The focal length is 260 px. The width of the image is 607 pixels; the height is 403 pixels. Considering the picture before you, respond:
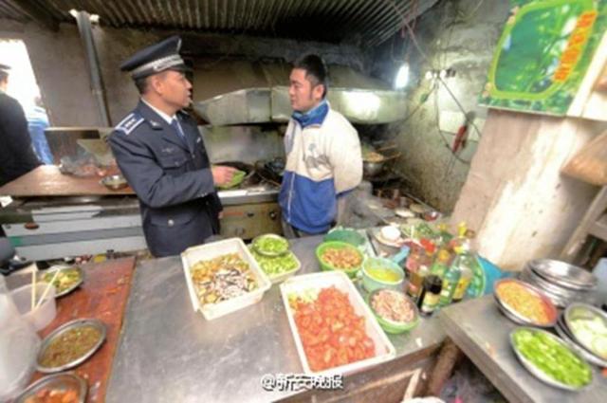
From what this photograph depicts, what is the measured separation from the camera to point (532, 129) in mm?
1365

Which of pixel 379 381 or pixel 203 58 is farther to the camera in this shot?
pixel 203 58

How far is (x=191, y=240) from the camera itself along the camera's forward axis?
89.9 inches

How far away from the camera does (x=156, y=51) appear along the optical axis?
1.78m

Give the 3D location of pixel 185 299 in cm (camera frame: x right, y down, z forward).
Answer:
(-64, 53, 140)

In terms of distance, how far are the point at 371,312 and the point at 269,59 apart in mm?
3953

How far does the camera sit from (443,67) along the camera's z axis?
3359 mm

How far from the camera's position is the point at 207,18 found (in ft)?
11.0

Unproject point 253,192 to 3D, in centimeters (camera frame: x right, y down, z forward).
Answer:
(-65, -11, 338)

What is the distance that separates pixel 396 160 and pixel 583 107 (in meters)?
3.22

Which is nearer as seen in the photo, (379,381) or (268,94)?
(379,381)

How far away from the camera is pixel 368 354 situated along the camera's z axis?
3.72 feet

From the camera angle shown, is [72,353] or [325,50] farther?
[325,50]

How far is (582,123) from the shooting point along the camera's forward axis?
128cm

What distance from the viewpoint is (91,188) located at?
2.96 m

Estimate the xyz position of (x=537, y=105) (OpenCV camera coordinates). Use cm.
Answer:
(116, -48, 129)

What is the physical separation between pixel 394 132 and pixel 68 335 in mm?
4540

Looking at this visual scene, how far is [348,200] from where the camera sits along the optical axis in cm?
313

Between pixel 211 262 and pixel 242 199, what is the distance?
1851 mm

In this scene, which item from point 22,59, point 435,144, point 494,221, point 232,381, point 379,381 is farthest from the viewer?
point 22,59

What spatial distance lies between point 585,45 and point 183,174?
2.26m

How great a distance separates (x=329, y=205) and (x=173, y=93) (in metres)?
1.62

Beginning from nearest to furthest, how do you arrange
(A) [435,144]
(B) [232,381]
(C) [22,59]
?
(B) [232,381]
(A) [435,144]
(C) [22,59]
